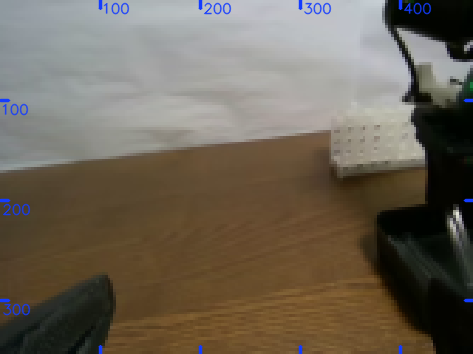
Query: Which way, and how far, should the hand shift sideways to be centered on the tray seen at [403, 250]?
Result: Right: 12.1 cm.
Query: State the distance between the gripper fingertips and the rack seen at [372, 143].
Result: 42.0 cm.
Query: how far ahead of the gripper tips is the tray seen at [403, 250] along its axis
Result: 16.8 cm.
